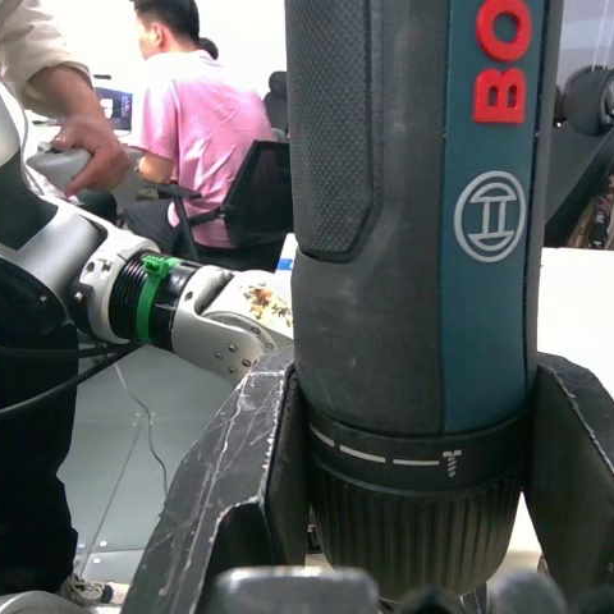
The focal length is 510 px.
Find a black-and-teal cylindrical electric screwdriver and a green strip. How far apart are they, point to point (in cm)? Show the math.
Black-and-teal cylindrical electric screwdriver: pixel (422, 99), depth ≈ 5.8 cm
Green strip: pixel (159, 267), depth ≈ 27.1 cm
Offset in the image plane ≈ 12.1 cm
Depth offset = 27.1 - 5.8 = 21.3 cm
Straight-line distance = sqrt(offset in the image plane^2 + depth offset^2) = sqrt(12.1^2 + 21.3^2) = 24.5 cm
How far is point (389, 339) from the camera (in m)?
0.065
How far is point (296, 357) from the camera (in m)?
0.077
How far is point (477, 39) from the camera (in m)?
0.058
